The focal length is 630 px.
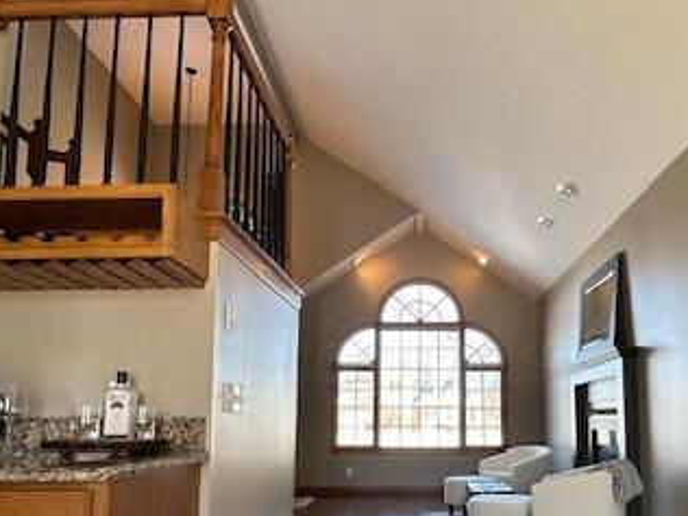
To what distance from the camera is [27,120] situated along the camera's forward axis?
4.77m

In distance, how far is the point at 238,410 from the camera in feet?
7.96

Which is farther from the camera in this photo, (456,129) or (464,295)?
(464,295)

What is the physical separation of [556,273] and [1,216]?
6.23 metres

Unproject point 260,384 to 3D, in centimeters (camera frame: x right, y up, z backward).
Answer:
(-35, -56, -275)

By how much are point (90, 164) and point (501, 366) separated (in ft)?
19.2

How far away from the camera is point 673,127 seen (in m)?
3.86

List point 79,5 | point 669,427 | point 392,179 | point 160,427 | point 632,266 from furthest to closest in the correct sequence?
1. point 392,179
2. point 632,266
3. point 669,427
4. point 79,5
5. point 160,427

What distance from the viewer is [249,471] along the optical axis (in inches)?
101

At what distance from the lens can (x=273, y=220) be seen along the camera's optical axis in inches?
138

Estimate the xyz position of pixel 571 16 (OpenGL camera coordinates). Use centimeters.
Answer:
(123, 126, -352)

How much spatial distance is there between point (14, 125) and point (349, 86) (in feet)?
12.4

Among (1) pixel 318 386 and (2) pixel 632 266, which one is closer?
(2) pixel 632 266

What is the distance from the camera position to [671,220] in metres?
4.12

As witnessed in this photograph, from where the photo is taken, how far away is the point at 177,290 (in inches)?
88.4

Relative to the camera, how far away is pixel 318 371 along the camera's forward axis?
901 centimetres

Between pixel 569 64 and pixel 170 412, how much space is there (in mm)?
3035

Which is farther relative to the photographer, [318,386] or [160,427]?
[318,386]

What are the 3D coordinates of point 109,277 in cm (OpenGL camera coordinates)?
(-74, -8, -215)

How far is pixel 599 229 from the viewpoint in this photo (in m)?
5.65

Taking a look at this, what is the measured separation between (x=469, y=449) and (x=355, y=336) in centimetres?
231

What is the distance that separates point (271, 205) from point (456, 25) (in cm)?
174

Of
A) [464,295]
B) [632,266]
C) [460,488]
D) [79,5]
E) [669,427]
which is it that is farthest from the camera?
[464,295]
